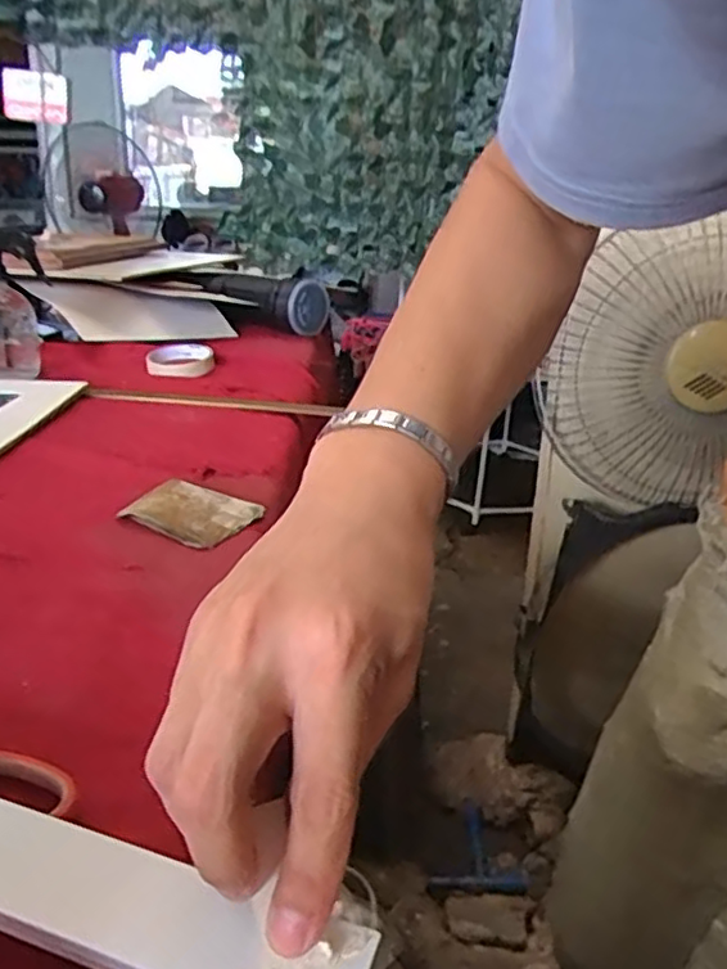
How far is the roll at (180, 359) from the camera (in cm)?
100.4
